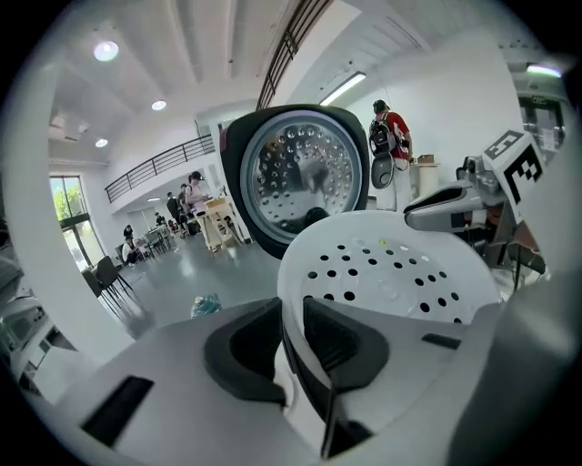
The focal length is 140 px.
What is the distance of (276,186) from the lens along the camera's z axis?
8.42 inches

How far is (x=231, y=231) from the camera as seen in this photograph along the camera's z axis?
2.330m

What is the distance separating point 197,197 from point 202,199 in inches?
3.90

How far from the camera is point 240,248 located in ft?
7.320

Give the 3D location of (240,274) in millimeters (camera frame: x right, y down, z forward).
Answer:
(-642, 552, 1660)

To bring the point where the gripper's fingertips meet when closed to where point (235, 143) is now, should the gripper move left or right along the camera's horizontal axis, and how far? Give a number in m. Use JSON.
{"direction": "left", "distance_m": 0.081}

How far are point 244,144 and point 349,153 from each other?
18.9cm

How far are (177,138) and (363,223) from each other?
262.87 inches

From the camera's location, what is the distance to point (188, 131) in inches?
150.51

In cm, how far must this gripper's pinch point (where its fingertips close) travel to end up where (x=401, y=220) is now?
16.8

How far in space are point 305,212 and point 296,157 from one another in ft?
0.323

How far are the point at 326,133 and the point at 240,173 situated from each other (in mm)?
157

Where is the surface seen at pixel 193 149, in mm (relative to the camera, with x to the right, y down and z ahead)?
(-3639, -3069, 4042)

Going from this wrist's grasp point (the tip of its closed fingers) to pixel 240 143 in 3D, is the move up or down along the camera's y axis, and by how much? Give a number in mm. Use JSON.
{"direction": "up", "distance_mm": 173}

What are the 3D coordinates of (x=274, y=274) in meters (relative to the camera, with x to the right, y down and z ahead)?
(-0.187, 0.493, 1.526)

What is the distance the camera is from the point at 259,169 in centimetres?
19.3

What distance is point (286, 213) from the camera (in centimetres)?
23.9

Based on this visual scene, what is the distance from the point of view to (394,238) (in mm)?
167

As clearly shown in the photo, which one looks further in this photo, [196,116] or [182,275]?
[196,116]

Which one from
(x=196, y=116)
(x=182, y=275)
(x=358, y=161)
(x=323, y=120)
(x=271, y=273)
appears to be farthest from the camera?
(x=196, y=116)

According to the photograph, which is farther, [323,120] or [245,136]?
[323,120]

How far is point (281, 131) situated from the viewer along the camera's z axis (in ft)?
0.586

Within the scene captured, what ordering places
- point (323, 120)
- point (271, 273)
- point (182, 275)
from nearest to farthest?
point (323, 120), point (271, 273), point (182, 275)

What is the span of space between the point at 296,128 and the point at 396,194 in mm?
2034

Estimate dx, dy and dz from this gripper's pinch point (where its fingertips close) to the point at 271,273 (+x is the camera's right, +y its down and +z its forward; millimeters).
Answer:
(-230, 436, 1437)

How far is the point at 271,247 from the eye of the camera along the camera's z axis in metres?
0.237
